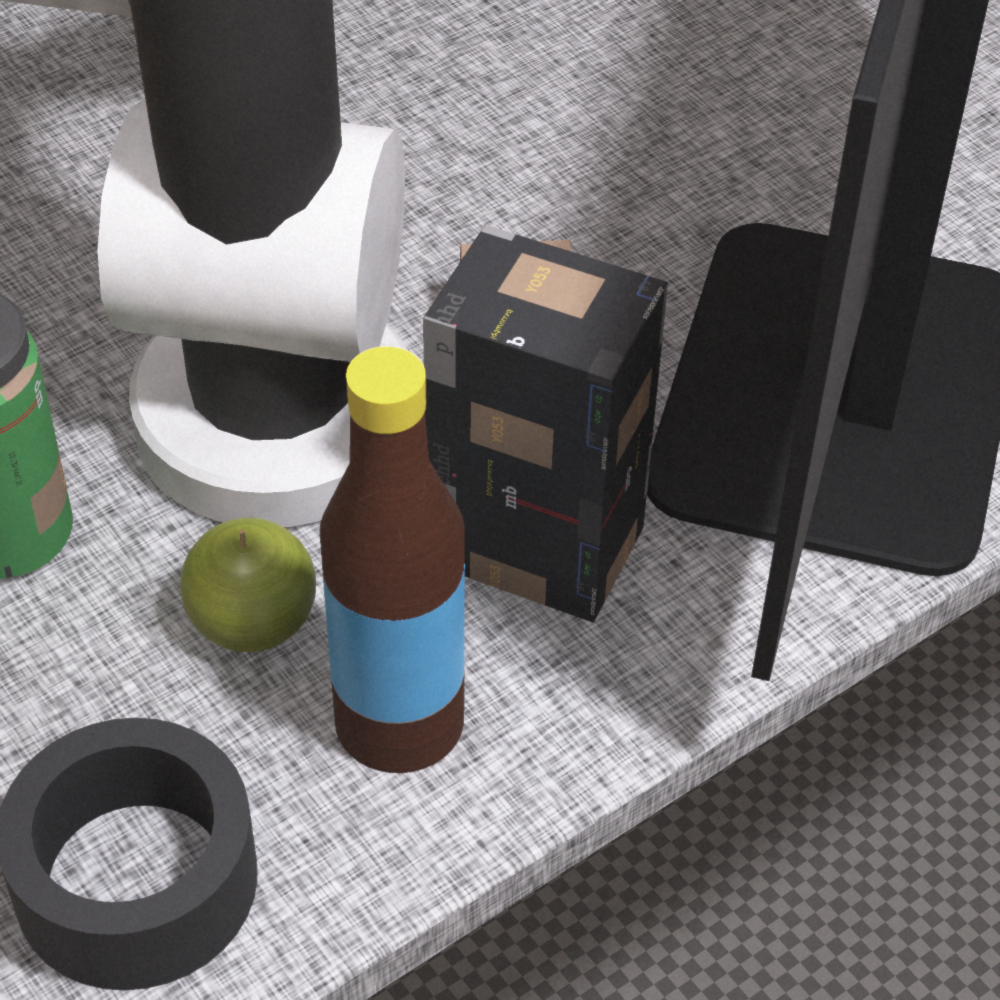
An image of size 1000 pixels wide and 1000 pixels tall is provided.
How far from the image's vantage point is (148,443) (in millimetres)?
1063

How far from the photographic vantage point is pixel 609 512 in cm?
98.5

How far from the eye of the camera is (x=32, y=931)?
0.898m

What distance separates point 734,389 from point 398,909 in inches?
13.53

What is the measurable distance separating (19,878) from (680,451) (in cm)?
39.9

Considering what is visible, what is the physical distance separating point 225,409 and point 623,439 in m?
0.209

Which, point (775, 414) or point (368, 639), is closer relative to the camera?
point (368, 639)

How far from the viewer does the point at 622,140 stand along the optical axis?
1.263m

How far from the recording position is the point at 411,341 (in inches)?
45.45

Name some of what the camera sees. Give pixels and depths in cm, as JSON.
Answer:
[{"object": "box", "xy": [544, 414], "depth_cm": 93.8}]

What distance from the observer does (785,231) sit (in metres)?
1.199

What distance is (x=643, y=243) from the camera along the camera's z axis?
120.6cm

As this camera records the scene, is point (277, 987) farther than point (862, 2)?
No

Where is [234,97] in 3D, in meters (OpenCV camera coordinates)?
(-0.110, -0.167, 0.892)

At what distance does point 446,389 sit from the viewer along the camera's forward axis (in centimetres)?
95.4

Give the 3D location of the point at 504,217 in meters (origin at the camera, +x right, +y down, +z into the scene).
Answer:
(0.003, -0.160, 1.219)

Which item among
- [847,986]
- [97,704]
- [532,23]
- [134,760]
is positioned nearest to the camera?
[134,760]

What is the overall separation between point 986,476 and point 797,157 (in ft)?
0.864
